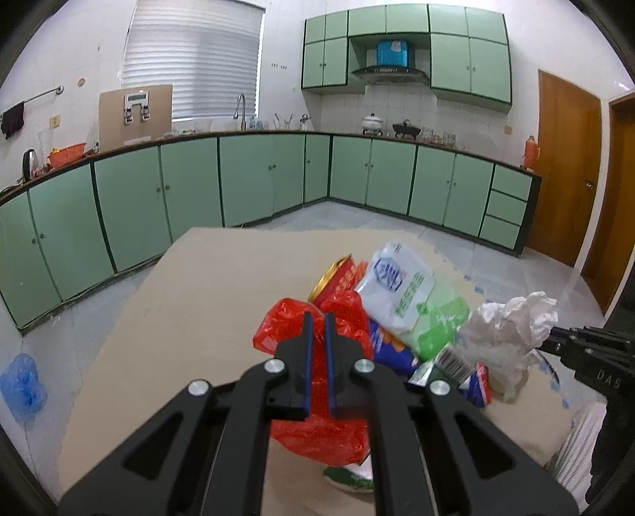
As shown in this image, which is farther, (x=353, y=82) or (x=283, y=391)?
(x=353, y=82)

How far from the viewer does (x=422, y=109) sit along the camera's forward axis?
2.17 meters

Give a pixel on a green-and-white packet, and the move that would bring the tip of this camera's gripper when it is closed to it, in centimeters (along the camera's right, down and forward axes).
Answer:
[409, 302], offset (9.8, 1.0, 12.1)

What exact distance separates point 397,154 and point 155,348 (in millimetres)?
2360

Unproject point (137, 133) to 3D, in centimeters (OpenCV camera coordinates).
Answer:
(-118.2, -83.2, 108.7)

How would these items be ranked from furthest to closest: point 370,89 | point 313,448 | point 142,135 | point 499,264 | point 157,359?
1. point 370,89
2. point 499,264
3. point 142,135
4. point 157,359
5. point 313,448

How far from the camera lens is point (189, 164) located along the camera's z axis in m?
1.33

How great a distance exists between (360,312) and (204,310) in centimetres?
25.4

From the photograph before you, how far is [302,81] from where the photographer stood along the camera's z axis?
7.879ft

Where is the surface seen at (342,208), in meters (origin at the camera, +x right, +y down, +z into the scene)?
(0.241, -0.556, 2.516)

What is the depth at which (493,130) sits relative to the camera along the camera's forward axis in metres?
1.79

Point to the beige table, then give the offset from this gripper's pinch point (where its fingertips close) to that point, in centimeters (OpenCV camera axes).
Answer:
(206, 286), offset (-17.9, 0.5, 22.7)

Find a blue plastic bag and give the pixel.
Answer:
(22,385)

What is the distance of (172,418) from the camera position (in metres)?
0.05

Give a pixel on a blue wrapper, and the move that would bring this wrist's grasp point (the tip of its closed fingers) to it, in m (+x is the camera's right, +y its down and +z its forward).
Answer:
(391,347), offset (0.067, 0.045, 0.080)

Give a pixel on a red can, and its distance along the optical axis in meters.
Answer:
(337, 278), 0.261 meters

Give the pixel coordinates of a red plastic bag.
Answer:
[318, 381]

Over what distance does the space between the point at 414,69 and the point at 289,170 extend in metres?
1.61

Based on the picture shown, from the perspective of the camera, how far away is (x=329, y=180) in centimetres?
265.2

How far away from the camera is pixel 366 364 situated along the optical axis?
7.8 centimetres

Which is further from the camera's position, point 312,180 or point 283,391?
point 312,180

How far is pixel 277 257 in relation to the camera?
1.479ft

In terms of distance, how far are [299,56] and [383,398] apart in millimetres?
3332
